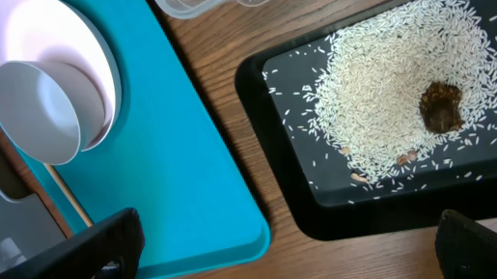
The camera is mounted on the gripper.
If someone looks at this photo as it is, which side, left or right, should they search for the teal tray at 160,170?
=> Left
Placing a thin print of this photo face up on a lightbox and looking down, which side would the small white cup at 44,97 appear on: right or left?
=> Left
